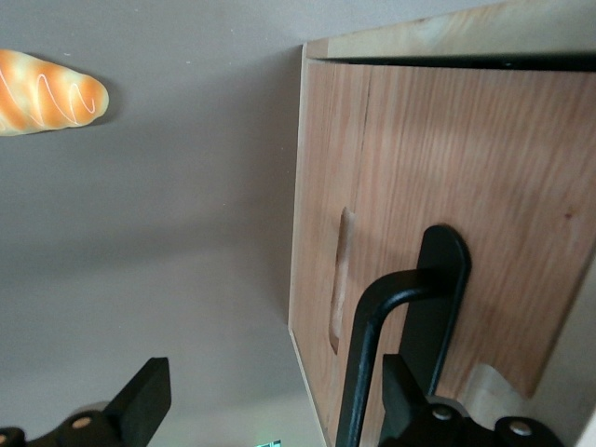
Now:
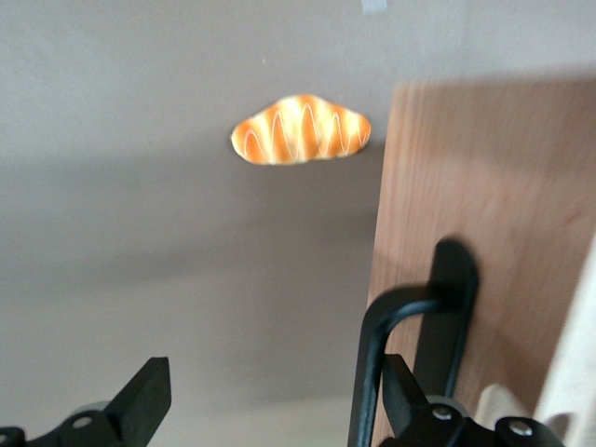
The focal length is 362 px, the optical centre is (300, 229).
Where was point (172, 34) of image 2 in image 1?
out of view
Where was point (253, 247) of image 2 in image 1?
out of view
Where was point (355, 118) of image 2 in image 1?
[74, 81]
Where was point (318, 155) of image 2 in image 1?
[36, 124]
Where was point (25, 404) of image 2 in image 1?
out of view
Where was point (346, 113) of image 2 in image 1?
[62, 74]
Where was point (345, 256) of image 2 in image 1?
[119, 240]
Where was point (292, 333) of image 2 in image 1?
[78, 325]
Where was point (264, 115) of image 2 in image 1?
out of view
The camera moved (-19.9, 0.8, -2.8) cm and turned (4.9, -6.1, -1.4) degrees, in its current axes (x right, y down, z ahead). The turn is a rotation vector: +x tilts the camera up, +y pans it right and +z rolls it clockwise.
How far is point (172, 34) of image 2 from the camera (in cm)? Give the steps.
In image 1: out of view, so can't triangulate
Depth ≈ 32.1 cm
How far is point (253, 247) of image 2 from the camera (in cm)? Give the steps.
In image 1: out of view, so can't triangulate
Depth ≈ 39.9 cm
